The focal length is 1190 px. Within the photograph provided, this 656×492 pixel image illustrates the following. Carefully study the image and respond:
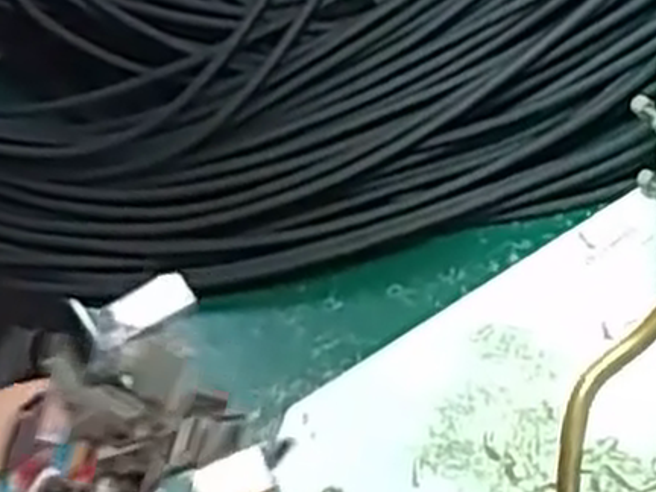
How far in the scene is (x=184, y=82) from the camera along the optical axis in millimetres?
379

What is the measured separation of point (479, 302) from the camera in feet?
1.063

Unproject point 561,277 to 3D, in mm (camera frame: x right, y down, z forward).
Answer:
(64, 8, 324)

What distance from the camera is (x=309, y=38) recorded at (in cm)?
37.5

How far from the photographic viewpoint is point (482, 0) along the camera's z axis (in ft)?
1.223

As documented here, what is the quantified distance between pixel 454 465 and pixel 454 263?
0.258 ft

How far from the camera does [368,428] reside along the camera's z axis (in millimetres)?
298

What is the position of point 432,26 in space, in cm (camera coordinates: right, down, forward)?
(3.3, -7.0, 37.4)

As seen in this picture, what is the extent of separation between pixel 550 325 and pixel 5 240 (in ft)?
0.583

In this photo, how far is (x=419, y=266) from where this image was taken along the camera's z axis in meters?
0.356

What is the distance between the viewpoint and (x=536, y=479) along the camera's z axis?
286 millimetres

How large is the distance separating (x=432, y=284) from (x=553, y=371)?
0.184 ft

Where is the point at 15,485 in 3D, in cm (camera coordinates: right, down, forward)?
(-5.0, 3.8, 19.7)

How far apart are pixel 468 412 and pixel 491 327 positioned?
0.027 m

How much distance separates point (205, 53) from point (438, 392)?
0.138 metres

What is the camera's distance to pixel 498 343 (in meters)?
0.314

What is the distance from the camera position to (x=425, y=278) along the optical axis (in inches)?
13.83
